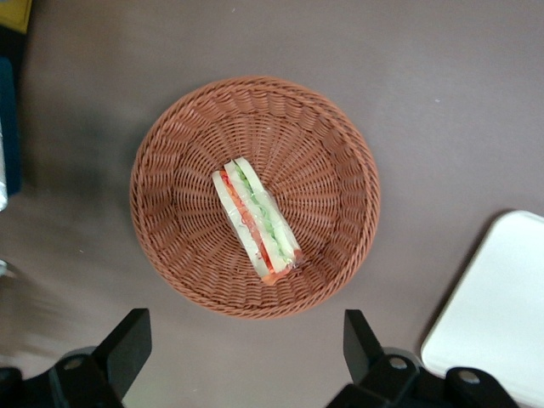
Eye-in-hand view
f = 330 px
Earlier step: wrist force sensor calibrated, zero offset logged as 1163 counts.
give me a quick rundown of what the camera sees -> A round brown wicker basket sits on a grey surface with a sandwich in it. A white rounded-corner object is partly in view on the right, and blue and yellow things are cut off at the left edge. Two black gripper fingers show at the bottom.
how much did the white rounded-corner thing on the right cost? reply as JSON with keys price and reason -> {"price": null, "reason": "can't tell the price from the photo"}
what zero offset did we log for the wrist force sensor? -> 1163 counts
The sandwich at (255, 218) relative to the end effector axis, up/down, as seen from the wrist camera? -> up: 10 mm
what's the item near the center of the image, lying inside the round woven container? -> a sandwich
